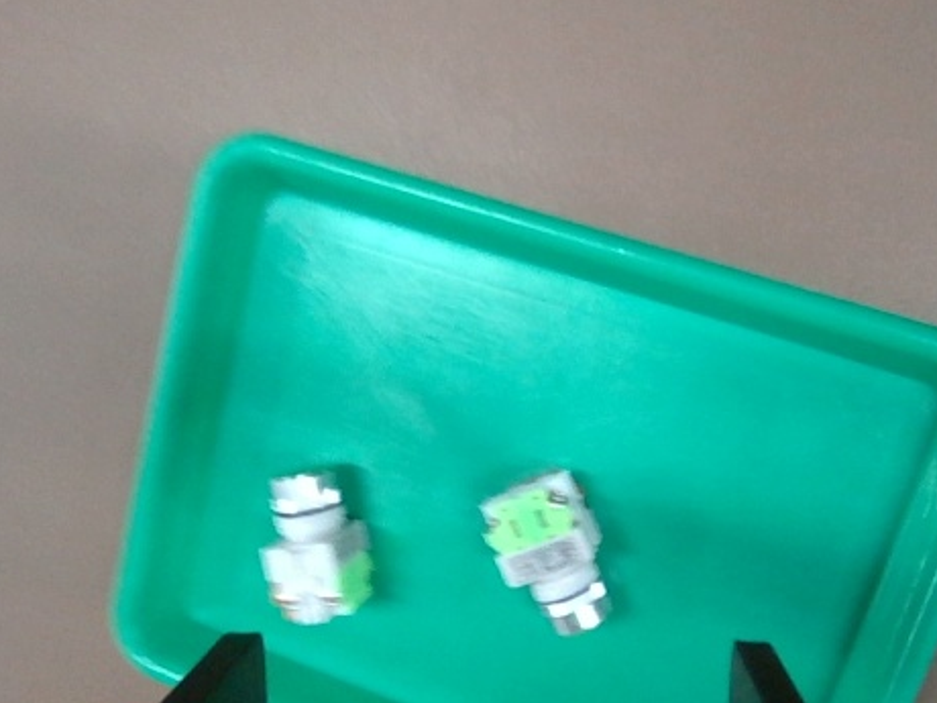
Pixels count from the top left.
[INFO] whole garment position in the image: Not in this picture.
[INFO] gripper-frame vertical shift to the green tray at x=789, y=441 (metres): up by 0.027
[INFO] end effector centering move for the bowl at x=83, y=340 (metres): Can't see any bowl.
